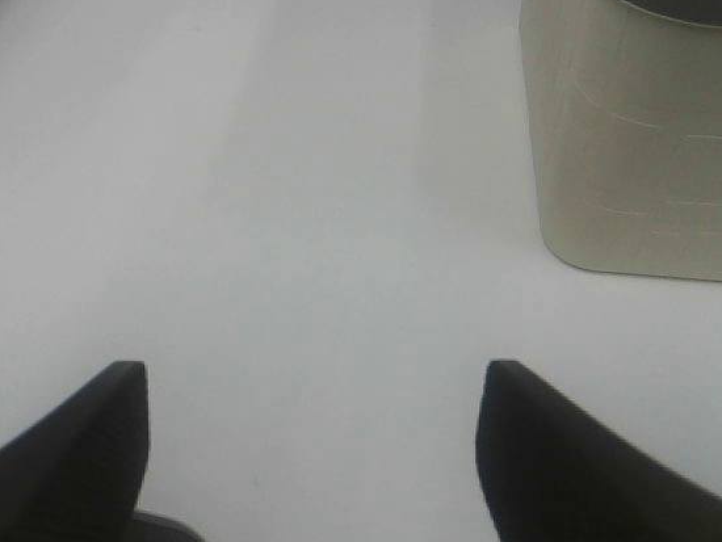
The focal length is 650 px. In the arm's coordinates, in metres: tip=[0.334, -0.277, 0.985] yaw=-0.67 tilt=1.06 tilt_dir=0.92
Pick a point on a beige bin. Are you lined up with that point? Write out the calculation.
Beige bin: pixel (634, 129)
Going straight down, the gripper lands: below the image
Offset right in the image ≈ 0.162 m
Offset up in the image ≈ 0.198 m
Image right, in the arm's axes = (cos(yaw), sin(yaw)) = (cos(-0.67), sin(-0.67)) = (0.784, -0.621)
Image up, in the arm's axes = (-sin(yaw), cos(yaw)) = (0.621, 0.784)
Move = offset right * image right + offset up * image up = 0.162 * (0.784, -0.621) + 0.198 * (0.621, 0.784) = (0.250, 0.055) m
Goal = tip + move = (0.334, -0.277) + (0.250, 0.055) = (0.584, -0.222) m
Length of the move = sqrt(0.250^2 + 0.055^2) = 0.256 m
Lined up (within 0.02 m)? 0.256 >= 0.02, so no
